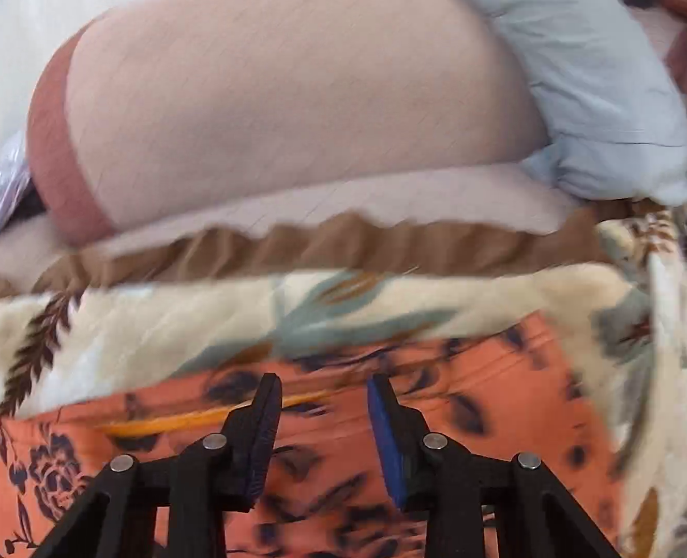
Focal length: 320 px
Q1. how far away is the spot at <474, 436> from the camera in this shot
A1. 11.4 centimeters

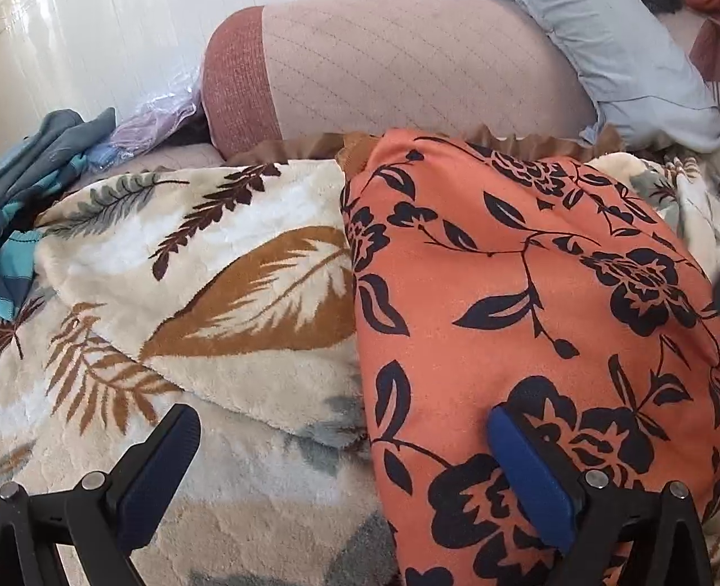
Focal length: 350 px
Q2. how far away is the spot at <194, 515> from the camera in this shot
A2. 12.2 centimeters

